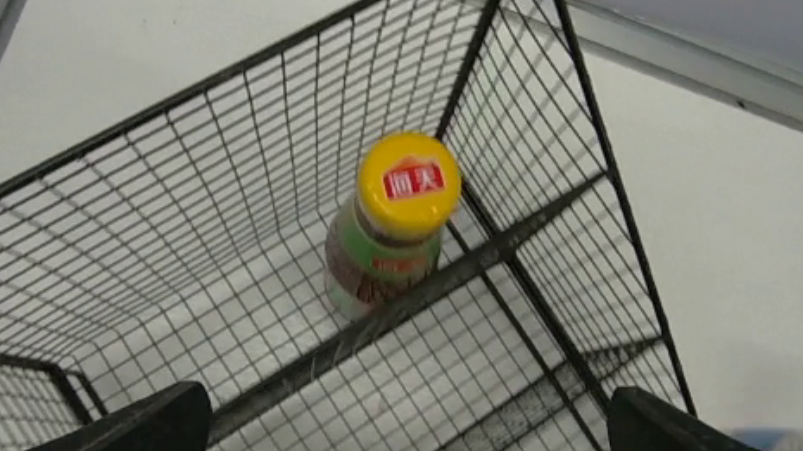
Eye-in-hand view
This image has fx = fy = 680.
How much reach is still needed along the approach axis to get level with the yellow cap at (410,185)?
Around 3.4 inches to go.
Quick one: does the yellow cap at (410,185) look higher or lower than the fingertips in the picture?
The yellow cap at (410,185) is higher in the picture.
